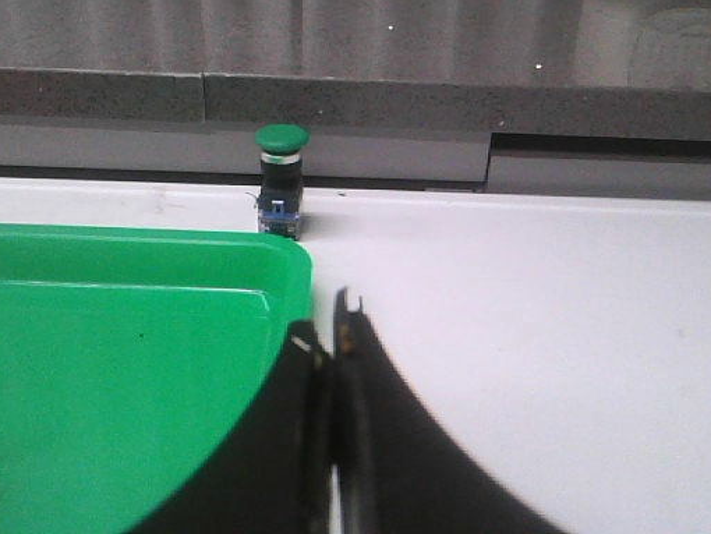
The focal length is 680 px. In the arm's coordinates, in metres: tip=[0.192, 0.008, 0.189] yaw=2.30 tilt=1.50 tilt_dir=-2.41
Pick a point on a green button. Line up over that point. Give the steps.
Green button: at (280, 180)
Spot straight below the gripper: below the picture
Offset right in the picture: about -0.035 m
Offset up in the picture: about 0.336 m
Picture right, in the arm's axes = (cos(yaw), sin(yaw)) = (cos(2.30), sin(2.30)) = (-0.666, 0.746)
Picture up, in the arm's axes = (-sin(yaw), cos(yaw)) = (-0.746, -0.666)
Move = offset right * picture right + offset up * picture up = -0.035 * (-0.666, 0.746) + 0.336 * (-0.746, -0.666) = (-0.227, -0.250) m
Target = tip + move = (0.192, 0.008) + (-0.227, -0.250) = (-0.035, -0.242) m
Distance to move = sqrt((-0.227)^2 + (-0.250)^2) = 0.338 m
Lined up to begin with (within 0.02 m)? 0.338 >= 0.02, so no
